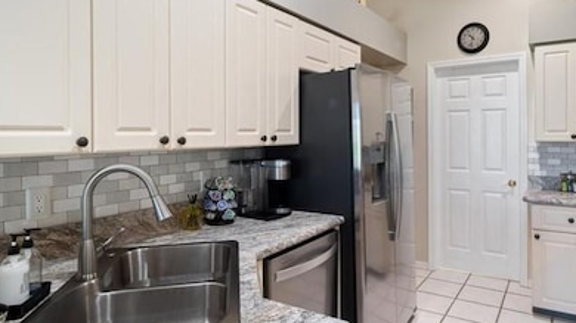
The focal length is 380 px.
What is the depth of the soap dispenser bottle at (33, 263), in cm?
121.7
